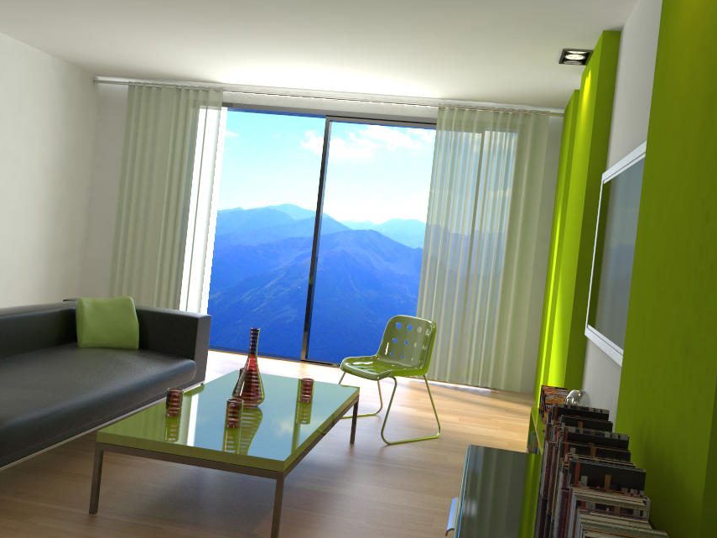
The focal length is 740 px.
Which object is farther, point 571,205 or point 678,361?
point 571,205

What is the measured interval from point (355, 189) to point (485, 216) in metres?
6.72

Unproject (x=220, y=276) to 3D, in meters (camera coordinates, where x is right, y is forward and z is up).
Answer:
(-2.44, 13.16, -0.13)

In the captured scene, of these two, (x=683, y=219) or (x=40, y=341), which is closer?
(x=683, y=219)

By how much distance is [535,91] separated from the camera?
6.17 m

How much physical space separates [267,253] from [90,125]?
605 cm

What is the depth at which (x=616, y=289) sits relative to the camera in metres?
3.36

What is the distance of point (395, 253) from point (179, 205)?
649 centimetres

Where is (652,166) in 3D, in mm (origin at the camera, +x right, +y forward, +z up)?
(989, 2492, 345)

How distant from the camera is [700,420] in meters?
1.65

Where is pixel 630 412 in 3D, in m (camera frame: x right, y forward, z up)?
(0.89, 2.43, -0.47)

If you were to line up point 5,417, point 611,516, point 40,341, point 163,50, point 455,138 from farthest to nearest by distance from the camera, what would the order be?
point 455,138 → point 163,50 → point 40,341 → point 5,417 → point 611,516

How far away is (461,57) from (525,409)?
2.90 metres

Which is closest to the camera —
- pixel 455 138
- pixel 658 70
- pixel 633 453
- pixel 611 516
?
pixel 611 516

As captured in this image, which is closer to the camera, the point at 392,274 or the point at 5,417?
the point at 5,417

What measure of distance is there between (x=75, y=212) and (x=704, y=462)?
22.8ft

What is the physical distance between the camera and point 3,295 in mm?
6525

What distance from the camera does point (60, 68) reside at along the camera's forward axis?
695 cm

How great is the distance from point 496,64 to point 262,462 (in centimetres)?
360

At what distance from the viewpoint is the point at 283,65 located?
6.20 m

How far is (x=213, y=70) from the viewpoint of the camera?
670 cm

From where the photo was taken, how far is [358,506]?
3528 millimetres

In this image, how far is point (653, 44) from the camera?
128 inches
